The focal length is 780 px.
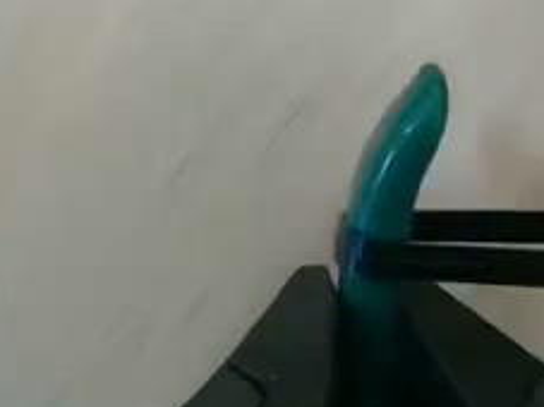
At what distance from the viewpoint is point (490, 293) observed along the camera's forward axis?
0.130 metres

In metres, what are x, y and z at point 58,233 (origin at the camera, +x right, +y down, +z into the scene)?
(-0.035, 0.005, 0.130)

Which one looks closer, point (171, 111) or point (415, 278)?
point (415, 278)

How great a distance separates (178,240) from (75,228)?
0.017 meters

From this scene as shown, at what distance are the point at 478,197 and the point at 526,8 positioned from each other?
0.109ft

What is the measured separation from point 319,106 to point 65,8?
45 mm

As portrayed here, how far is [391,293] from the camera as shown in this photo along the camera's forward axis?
95mm

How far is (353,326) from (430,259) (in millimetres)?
12

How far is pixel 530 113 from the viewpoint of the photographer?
0.427ft

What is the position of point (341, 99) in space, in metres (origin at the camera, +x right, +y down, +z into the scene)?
(0.012, -0.018, 0.129)

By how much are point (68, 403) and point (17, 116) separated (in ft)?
0.160

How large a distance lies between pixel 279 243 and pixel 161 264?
20mm

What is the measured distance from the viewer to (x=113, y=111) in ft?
0.423

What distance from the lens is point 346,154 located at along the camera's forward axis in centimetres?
13.0

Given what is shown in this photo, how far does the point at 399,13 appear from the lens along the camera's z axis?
0.422 ft

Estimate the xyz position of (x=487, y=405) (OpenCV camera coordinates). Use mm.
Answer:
(19, 18, 68)

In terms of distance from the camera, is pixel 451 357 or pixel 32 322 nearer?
pixel 451 357

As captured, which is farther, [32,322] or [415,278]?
[32,322]

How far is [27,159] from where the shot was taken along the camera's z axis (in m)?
0.129

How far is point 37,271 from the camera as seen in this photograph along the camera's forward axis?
130 mm

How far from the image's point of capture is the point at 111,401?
0.434 ft
